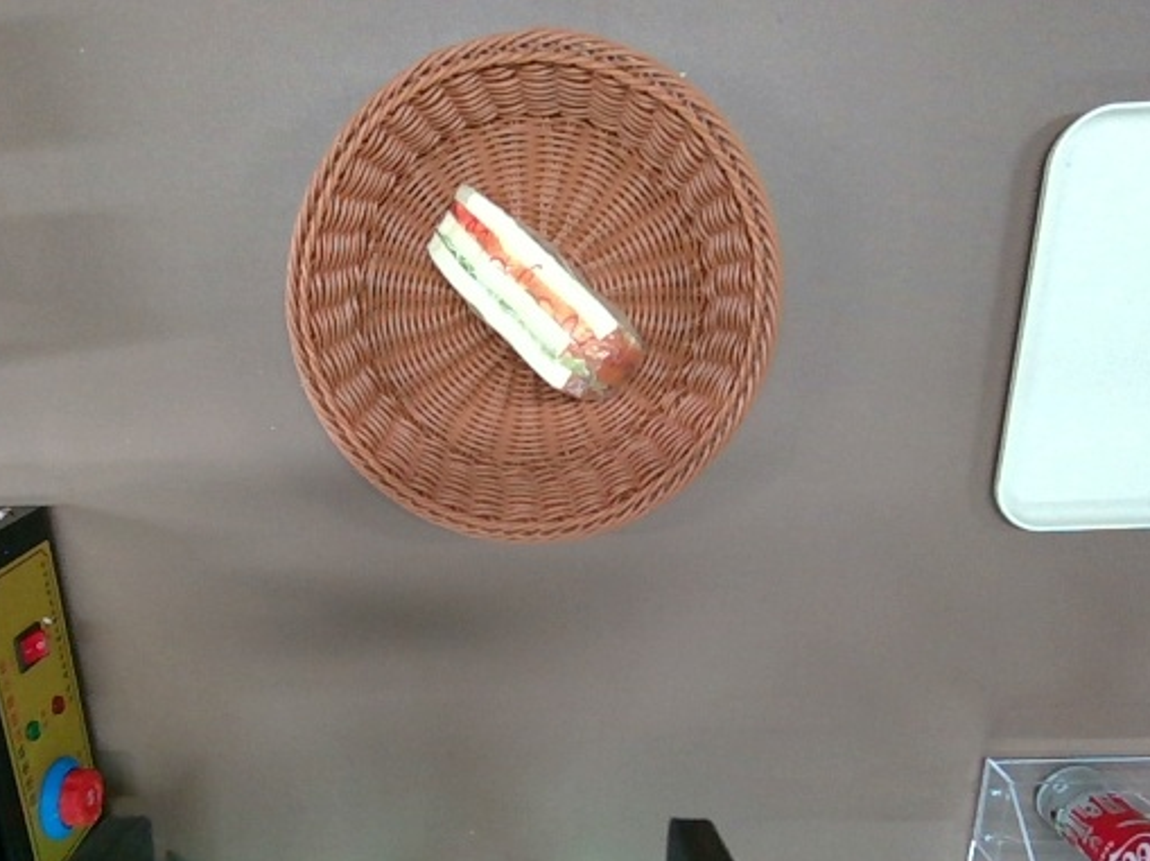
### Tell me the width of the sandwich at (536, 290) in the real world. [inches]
~2.0 in

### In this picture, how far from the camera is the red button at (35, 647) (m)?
~0.604 m

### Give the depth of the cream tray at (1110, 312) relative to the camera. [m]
~0.561 m

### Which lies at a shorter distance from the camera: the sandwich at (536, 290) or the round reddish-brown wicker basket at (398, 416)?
the sandwich

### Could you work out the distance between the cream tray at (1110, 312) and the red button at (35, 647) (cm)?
~74.9 cm

